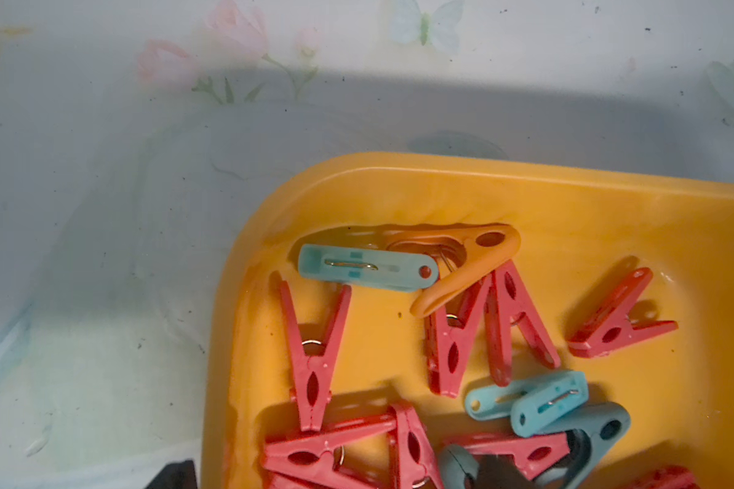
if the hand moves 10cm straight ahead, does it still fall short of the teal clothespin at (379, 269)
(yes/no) no
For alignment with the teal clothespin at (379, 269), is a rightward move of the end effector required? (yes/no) yes
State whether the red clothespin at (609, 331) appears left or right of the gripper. right
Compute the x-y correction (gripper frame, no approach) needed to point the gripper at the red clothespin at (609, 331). 13.2cm to the right / 4.2cm down
